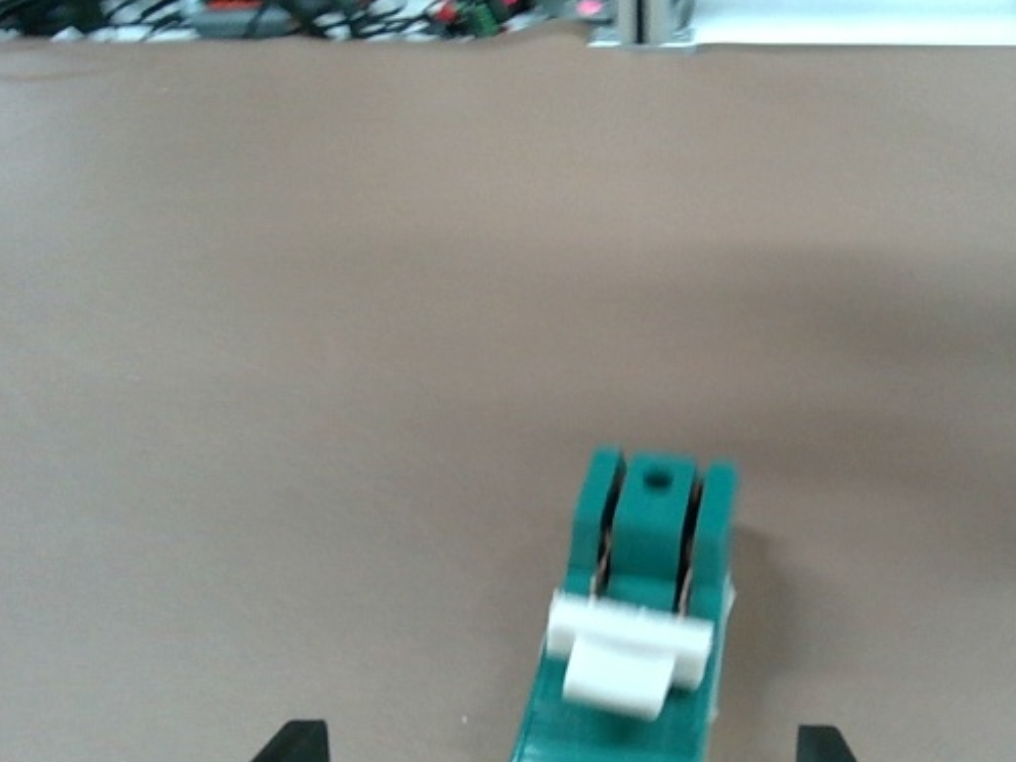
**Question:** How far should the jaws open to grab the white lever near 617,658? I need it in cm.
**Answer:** ~2.4 centimeters

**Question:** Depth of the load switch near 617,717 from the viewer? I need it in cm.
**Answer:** ~18.5 centimeters

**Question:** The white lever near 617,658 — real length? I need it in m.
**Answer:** ~0.038 meters

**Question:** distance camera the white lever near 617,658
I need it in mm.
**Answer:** ~182 millimeters

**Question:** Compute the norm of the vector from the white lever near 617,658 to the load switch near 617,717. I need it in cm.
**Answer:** ~1.5 centimeters

